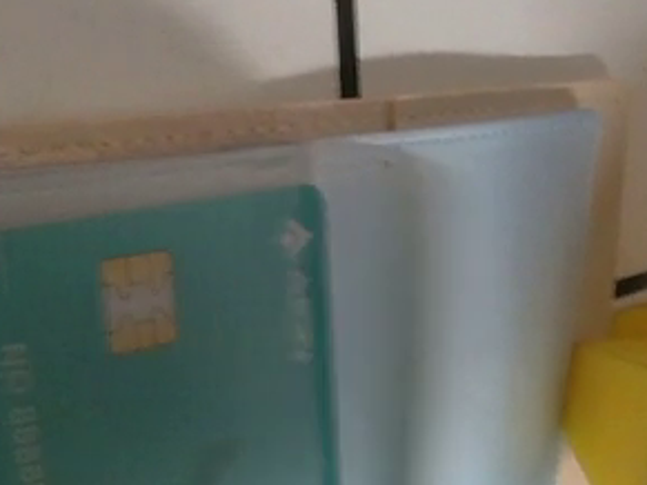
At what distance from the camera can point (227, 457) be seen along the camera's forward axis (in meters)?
0.111

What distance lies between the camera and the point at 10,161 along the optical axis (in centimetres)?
9.8

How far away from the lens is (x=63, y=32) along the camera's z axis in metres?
0.101

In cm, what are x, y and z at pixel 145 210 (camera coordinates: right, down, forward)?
(-2.1, -0.4, 10.2)

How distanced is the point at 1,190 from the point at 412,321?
0.064 m

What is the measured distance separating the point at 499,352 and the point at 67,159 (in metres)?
0.076

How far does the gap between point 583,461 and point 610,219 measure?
0.151 ft

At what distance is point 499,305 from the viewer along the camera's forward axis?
5.58 inches

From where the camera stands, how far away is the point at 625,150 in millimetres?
171

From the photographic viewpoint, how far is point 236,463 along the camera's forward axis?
112mm

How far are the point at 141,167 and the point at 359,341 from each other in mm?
42

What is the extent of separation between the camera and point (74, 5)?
0.101 meters

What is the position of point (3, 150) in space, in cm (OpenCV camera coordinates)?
(-3.6, -1.0, 9.8)

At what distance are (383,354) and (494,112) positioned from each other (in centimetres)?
4.6

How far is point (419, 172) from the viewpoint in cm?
12.8

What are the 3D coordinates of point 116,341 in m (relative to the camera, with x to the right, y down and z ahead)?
(-0.024, 0.011, 0.100)

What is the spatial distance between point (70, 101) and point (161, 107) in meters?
0.012

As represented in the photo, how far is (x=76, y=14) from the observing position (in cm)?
10.2

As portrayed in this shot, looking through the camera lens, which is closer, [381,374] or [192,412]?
[192,412]
